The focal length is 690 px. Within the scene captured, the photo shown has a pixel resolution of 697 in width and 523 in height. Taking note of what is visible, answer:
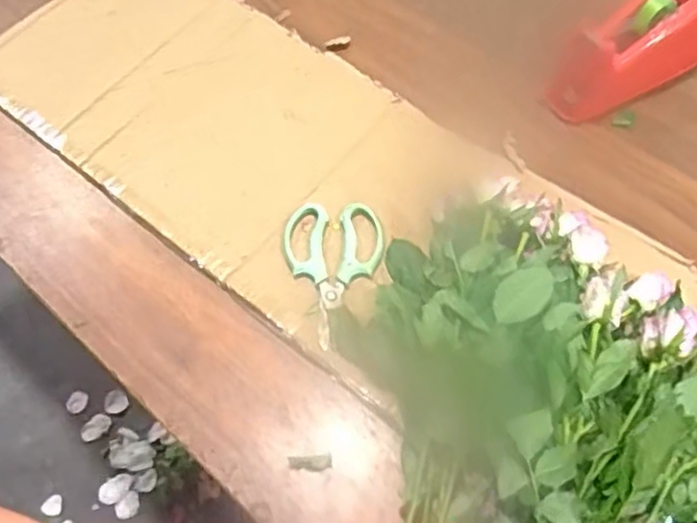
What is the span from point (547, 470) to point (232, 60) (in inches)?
23.94

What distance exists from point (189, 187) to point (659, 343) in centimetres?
49.7

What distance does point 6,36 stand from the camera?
2.837ft

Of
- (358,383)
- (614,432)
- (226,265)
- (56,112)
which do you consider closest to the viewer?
(614,432)

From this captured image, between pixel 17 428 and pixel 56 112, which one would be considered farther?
pixel 17 428

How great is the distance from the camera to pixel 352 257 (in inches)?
28.01

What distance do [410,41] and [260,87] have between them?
0.208 meters

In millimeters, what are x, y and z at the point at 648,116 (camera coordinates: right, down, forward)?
(356, -172, 833)

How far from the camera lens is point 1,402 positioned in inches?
55.57

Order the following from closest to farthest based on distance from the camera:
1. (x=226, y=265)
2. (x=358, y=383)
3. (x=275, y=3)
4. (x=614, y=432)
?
(x=614, y=432) → (x=358, y=383) → (x=226, y=265) → (x=275, y=3)

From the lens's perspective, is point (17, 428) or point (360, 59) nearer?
point (360, 59)

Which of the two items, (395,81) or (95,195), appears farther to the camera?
(395,81)

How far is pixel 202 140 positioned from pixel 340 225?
0.673ft

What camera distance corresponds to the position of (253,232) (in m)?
0.729

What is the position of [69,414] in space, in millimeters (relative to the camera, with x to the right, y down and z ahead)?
(-557, 306, 1373)

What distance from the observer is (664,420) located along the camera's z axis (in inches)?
20.86

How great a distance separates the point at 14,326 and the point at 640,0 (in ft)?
4.176

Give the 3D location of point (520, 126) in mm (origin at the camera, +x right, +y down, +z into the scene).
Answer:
(200, -157, 815)

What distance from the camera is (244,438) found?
0.636 meters

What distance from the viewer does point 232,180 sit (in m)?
0.771

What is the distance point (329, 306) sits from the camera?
0.687 m

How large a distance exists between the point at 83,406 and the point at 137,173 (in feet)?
2.497

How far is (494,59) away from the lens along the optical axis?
0.867 meters
